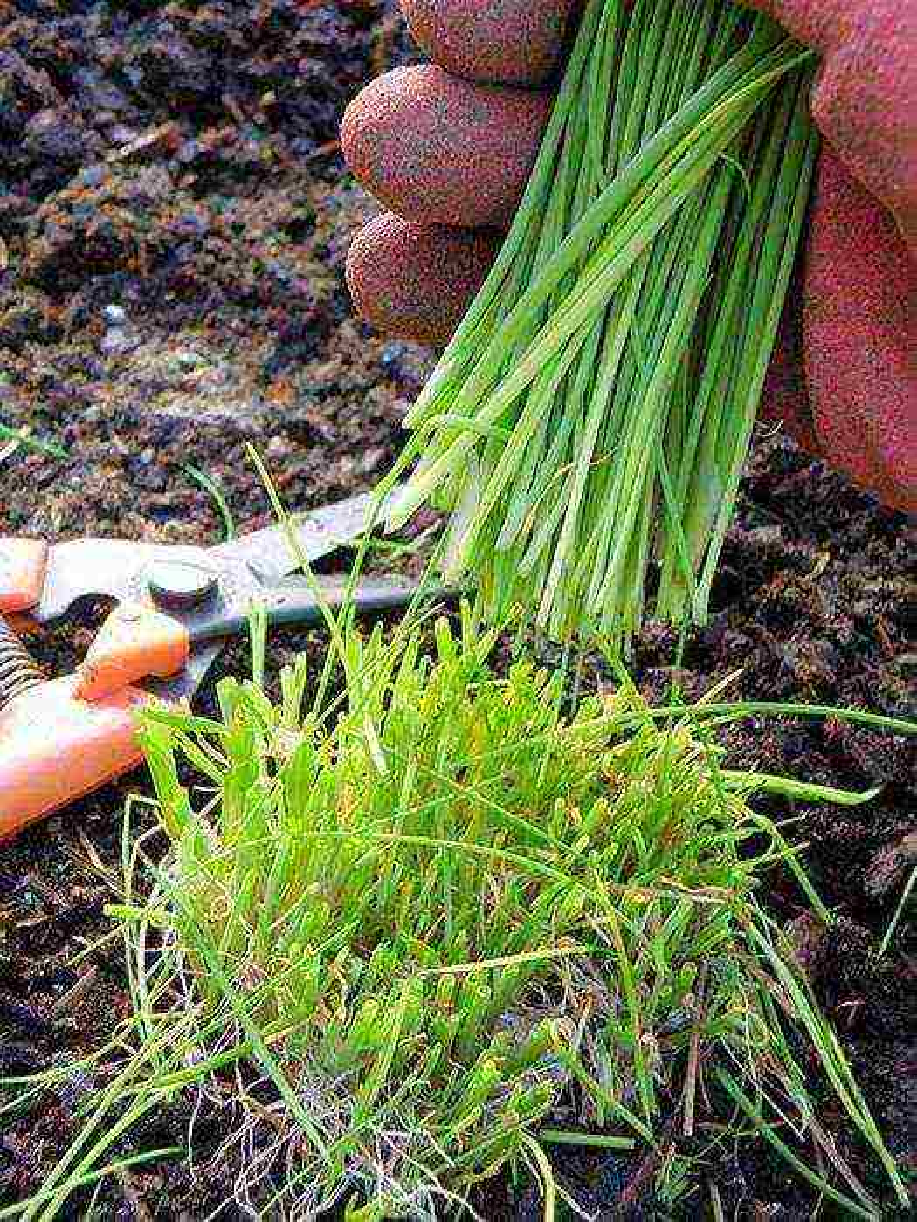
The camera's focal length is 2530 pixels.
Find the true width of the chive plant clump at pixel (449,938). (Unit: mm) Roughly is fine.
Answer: 125 mm
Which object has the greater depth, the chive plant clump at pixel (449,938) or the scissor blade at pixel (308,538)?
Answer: the scissor blade
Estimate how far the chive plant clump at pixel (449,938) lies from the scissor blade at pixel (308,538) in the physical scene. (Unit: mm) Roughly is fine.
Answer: 133 mm
